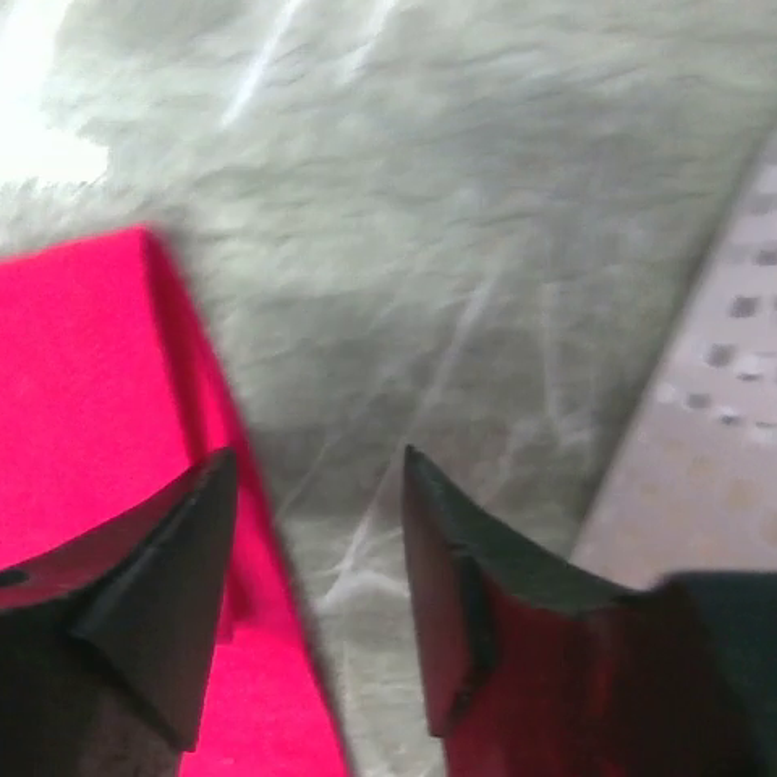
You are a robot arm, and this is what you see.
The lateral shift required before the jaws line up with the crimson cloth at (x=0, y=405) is 2.9 in to the left.
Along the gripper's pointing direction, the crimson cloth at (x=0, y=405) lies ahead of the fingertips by 0.3 in.
